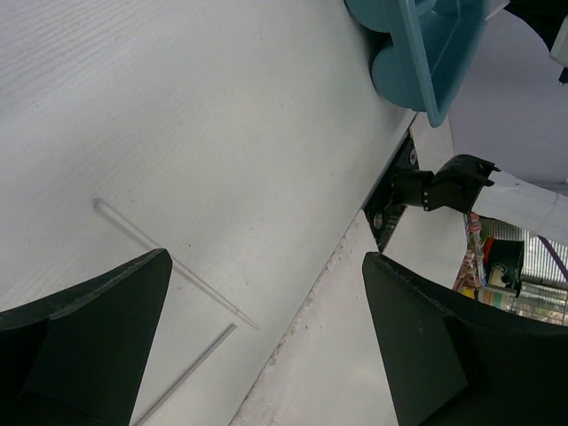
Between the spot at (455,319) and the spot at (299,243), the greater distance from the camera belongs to the spot at (299,243).
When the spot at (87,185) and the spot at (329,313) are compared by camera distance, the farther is the spot at (329,313).
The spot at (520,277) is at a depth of 3.340 m.
